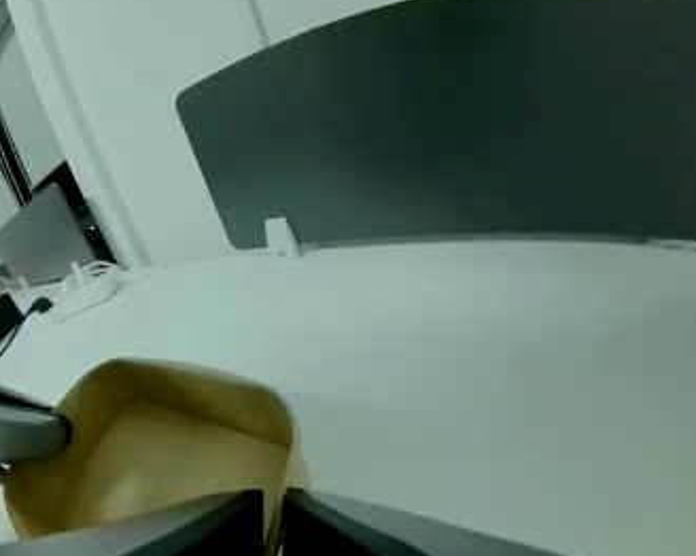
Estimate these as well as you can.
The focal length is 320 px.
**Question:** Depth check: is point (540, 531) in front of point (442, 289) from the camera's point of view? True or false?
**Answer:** True.

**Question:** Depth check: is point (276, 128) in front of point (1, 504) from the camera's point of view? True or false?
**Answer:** False.

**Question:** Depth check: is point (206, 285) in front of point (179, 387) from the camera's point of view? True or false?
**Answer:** False.

